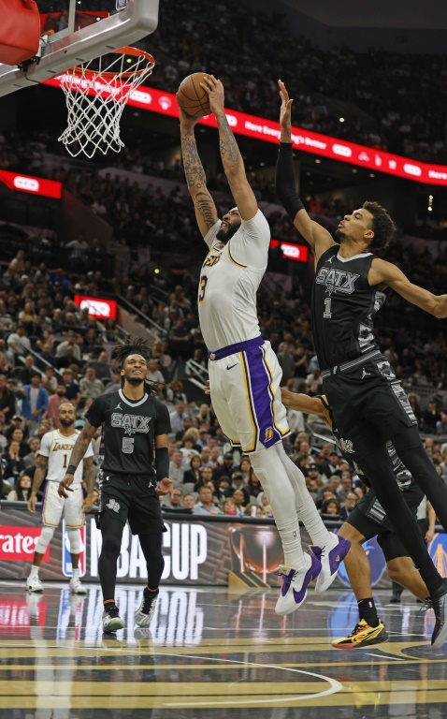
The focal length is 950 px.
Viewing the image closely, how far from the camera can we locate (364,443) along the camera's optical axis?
245 inches

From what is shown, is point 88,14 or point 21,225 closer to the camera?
point 88,14

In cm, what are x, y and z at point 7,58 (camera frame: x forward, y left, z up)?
(784, 179, 249)

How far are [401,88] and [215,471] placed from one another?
27.9 metres

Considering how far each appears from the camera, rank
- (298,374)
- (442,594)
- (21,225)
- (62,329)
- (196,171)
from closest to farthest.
(442,594) → (196,171) → (62,329) → (298,374) → (21,225)

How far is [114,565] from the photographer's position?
7.96m

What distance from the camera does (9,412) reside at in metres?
17.0

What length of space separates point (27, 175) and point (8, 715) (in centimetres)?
2767

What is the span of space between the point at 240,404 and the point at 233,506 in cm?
1007

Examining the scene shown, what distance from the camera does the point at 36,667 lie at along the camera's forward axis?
5.34 meters

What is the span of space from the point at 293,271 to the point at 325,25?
12.2 meters

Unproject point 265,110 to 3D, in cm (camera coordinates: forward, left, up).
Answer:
(3431, -151, 901)

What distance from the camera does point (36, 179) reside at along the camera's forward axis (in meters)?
30.3

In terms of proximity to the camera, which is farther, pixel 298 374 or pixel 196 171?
pixel 298 374

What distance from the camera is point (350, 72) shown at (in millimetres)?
40406

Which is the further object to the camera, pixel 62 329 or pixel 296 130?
pixel 296 130

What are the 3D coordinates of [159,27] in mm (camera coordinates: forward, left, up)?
(33781, 2288, 11838)

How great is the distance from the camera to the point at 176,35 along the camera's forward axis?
1363 inches

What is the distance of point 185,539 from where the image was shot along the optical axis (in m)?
14.6

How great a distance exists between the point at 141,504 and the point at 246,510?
8.32 m

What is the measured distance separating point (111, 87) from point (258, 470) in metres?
5.22

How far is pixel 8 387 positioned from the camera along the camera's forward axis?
672 inches

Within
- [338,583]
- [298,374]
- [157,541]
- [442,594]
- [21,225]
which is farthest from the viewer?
[21,225]
